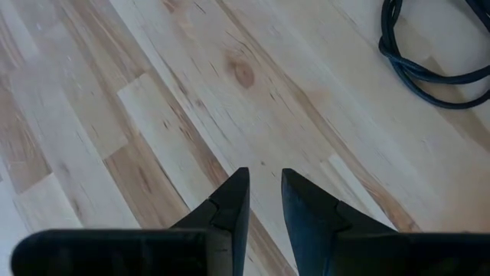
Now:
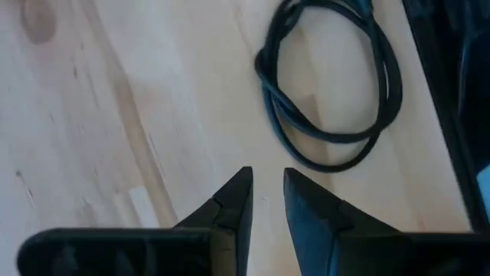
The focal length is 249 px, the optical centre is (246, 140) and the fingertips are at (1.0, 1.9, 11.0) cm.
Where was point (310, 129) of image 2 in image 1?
[437, 78]
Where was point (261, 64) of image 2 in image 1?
[384, 47]
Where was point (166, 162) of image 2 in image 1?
[345, 134]
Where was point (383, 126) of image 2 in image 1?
out of view
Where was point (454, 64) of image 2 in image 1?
out of view
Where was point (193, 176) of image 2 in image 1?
[366, 139]
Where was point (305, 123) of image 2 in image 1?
[431, 76]
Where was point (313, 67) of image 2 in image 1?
[422, 35]
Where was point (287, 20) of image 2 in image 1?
[392, 11]
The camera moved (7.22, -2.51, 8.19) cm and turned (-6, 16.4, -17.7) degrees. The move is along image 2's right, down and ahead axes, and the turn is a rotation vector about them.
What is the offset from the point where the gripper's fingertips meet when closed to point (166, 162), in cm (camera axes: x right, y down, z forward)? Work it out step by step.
Match in image 1: (345, 134)
Lens distortion: small
Without the rotation = (345, 134) rotated by (6, -16.4, 17.7) degrees = (271, 127)
Disparity in x = 271 - 166 = 105 px
Pixels from centre = 271 - 246 = 25 px
Depth = (focal length × move right - pixels from centre × move ahead) / disparity = (249 × 7.22 - 25 × 8.19) / 105 = (1797.78 - 204.75) / 105 = 1593.03 / 105 = 15.2 cm
Right of the camera = (x - centre x) × depth / focal length = (166 - 246) × 15.2 / 249 = -4.9 cm
Down from the camera = (y - centre y) × depth / focal length = (162 - 140) × 15.2 / 249 = 1.3 cm
From the fingertips = (right, down, depth) - fingertips = (-4.9, 1.3, 15.2) - (1.0, 1.9, 11.0) = (-5.9, -0.6, 4.2) cm
Between the fingers? no
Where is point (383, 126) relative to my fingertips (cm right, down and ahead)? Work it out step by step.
Match in image 1: out of view, so can't triangulate
Estimated depth ≈ 17.0 cm
Right of the camera = (x - centre x) × depth / focal length = (383 - 246) × 17.0 / 249 = 9.4 cm
Down from the camera = (y - centre y) × depth / focal length = (126 - 140) × 17.0 / 249 = -1.0 cm
From the fingertips = (right, down, depth) - fingertips = (9.4, -1.0, 17.0) - (1.0, 1.9, 11.0) = (8.4, -2.9, 6.0) cm
Between the fingers? no
